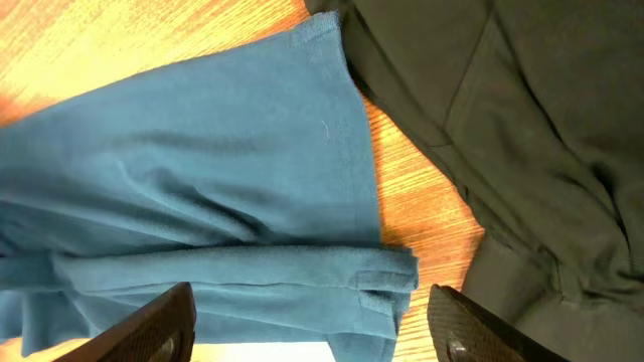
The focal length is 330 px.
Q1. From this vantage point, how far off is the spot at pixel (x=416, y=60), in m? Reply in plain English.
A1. From the lens, the spot at pixel (x=416, y=60) is about 0.193 m away.

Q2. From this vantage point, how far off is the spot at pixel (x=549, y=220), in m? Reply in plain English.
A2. From the lens, the spot at pixel (x=549, y=220) is about 0.188 m away.

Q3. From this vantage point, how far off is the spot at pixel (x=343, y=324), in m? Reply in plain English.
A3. From the lens, the spot at pixel (x=343, y=324) is about 0.257 m away.

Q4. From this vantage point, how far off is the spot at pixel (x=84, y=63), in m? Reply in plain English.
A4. From the lens, the spot at pixel (x=84, y=63) is about 0.313 m away.

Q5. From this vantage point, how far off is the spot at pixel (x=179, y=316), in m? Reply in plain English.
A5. From the lens, the spot at pixel (x=179, y=316) is about 0.083 m away.

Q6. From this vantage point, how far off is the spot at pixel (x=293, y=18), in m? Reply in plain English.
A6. From the lens, the spot at pixel (x=293, y=18) is about 0.240 m away.

